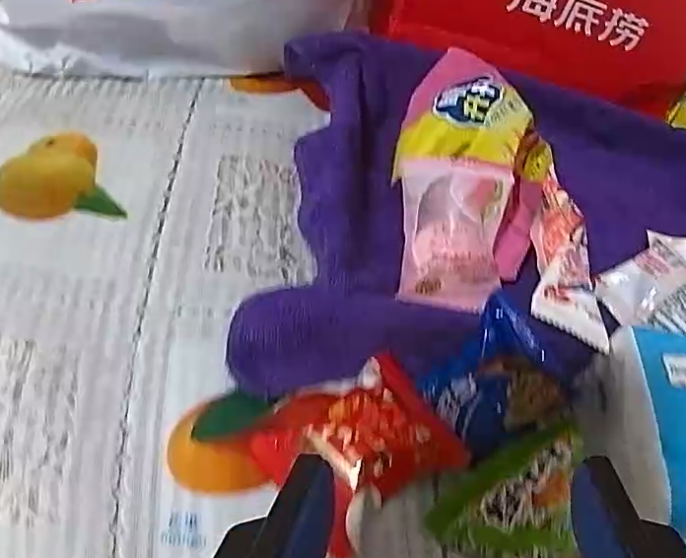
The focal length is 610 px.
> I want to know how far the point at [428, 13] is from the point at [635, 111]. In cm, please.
16.6 centimeters
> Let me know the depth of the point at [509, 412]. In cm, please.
22.2 centimeters
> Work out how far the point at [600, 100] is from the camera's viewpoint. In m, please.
0.381 meters
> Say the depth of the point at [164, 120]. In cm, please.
32.7 centimeters
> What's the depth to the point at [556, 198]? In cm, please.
30.4 centimeters
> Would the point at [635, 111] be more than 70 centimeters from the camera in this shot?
nope
